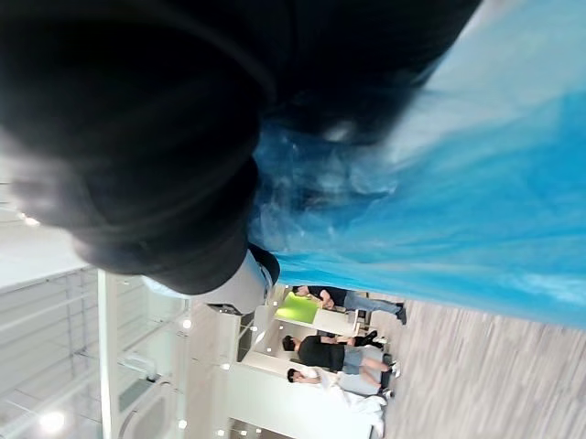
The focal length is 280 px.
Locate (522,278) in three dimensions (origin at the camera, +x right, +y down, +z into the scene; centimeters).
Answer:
(7.4, 1.5, 8.5)

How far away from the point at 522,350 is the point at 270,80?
1.704m

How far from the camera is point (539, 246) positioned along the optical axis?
78 mm

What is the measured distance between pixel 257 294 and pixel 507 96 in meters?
0.099

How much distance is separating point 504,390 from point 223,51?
1.807 metres

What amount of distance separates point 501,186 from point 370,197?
33 mm

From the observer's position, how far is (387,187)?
0.080m

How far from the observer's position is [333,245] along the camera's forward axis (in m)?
0.095

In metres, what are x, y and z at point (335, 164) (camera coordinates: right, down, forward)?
(0.015, -0.019, 0.081)

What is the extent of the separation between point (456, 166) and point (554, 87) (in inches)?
0.98

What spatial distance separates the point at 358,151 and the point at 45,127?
0.067 m

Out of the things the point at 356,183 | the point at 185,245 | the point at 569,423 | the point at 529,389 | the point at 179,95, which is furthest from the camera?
the point at 529,389

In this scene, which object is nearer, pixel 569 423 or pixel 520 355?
pixel 569 423

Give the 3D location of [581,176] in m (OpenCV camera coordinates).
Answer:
(0.074, -0.014, 0.067)

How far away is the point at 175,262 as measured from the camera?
0.066m

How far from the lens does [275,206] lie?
0.301ft

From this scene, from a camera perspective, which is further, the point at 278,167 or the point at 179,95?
the point at 278,167

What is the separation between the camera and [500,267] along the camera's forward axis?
0.085 meters

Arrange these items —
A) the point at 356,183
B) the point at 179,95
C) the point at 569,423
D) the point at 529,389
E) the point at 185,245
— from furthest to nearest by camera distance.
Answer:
the point at 529,389
the point at 569,423
the point at 356,183
the point at 185,245
the point at 179,95

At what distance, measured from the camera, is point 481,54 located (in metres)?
0.062

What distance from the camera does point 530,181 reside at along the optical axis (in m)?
0.070

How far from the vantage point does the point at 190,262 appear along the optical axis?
0.069m

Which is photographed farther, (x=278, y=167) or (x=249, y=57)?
(x=278, y=167)
